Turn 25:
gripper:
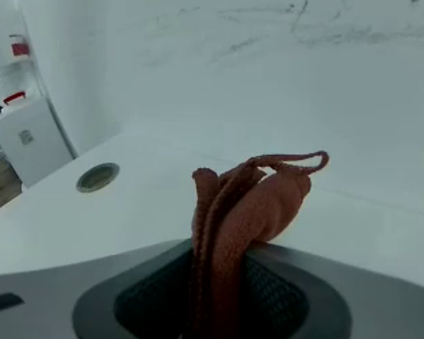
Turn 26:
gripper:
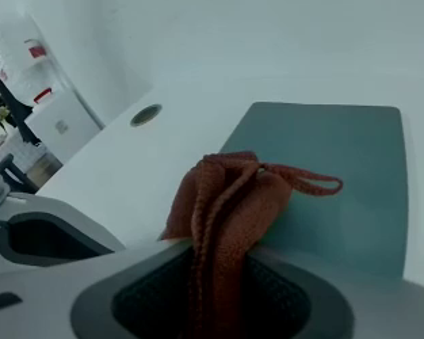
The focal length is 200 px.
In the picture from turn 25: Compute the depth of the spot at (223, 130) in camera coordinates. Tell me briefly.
Somewhere near 23.1 cm.

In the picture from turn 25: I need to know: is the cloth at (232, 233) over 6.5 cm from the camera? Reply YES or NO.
YES

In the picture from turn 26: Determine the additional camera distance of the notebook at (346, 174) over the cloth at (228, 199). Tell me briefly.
About 2.3 cm further away.

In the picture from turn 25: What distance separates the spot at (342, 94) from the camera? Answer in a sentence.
I'd say 13.2 cm.

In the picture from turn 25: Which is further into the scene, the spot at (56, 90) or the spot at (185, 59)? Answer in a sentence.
That's the spot at (56, 90).

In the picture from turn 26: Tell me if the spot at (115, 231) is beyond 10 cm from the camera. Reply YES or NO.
YES

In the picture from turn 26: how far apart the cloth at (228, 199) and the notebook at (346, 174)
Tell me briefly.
About 8.7 cm.

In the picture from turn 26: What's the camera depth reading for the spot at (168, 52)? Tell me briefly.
Estimated at 35.9 cm.

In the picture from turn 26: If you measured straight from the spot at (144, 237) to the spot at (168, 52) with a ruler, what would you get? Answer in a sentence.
I get 34.3 cm.

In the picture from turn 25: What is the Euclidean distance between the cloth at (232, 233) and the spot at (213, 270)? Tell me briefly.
Approximately 1.9 cm.

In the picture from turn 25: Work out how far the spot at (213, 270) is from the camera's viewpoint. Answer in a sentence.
It's roughly 9.3 cm from the lens.

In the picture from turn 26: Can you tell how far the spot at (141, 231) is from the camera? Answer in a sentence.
That's 18.5 cm.

